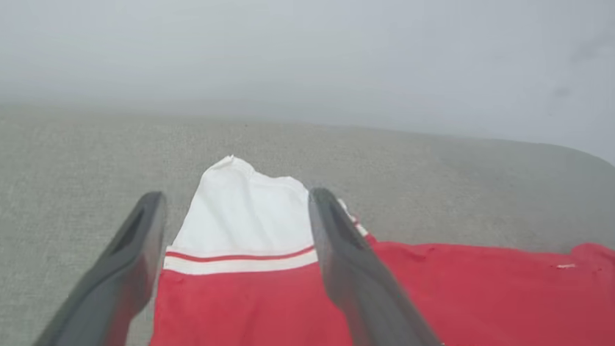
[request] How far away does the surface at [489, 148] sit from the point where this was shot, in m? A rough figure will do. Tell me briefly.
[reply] The depth of the surface at [489, 148] is 0.55 m.
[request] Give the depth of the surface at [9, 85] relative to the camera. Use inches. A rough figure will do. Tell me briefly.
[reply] The surface at [9, 85] appears at a camera distance of 19 in.
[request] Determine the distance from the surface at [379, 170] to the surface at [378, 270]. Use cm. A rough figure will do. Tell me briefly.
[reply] The real-world distance between the surface at [379, 170] and the surface at [378, 270] is approximately 35 cm.
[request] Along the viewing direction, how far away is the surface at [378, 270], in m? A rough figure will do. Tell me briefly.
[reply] Seen from the camera, the surface at [378, 270] lies at a depth of 0.08 m.
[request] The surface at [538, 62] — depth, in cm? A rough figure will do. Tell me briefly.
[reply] Along the camera's viewing axis, the surface at [538, 62] is 72 cm out.
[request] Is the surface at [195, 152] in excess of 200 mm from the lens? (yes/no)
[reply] yes
